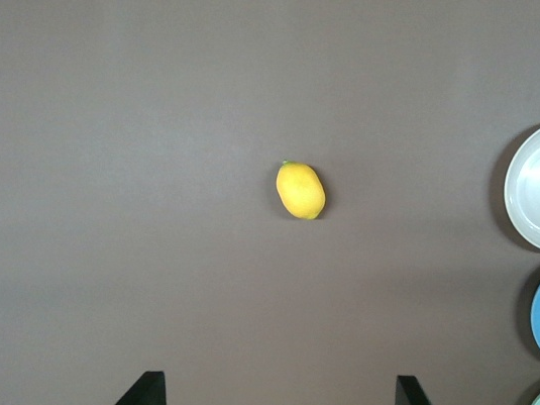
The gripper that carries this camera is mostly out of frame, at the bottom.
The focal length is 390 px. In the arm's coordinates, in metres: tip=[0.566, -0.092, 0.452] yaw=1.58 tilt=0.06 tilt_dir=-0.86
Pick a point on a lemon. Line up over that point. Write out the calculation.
Lemon: at (299, 187)
Where the gripper would land: (311, 251)
Offset right in the picture ≈ -0.014 m
Offset up in the picture ≈ 0.097 m
Picture right, in the arm's axes = (cos(yaw), sin(yaw)) = (cos(1.58), sin(1.58)) = (-0.009, 1.000)
Picture up, in the arm's axes = (-sin(yaw), cos(yaw)) = (-1.000, -0.009)
Move = offset right × picture right + offset up × picture up = -0.014 × (-0.009, 1.000) + 0.097 × (-1.000, -0.009) = (-0.097, -0.015) m
Goal = tip + move = (0.566, -0.092) + (-0.097, -0.015) = (0.469, -0.107) m
Length of the move = √((-0.097)² + (-0.015)²) = 0.098 m
Already lined up (within 0.02 m)? 0.098 ≥ 0.02, so no
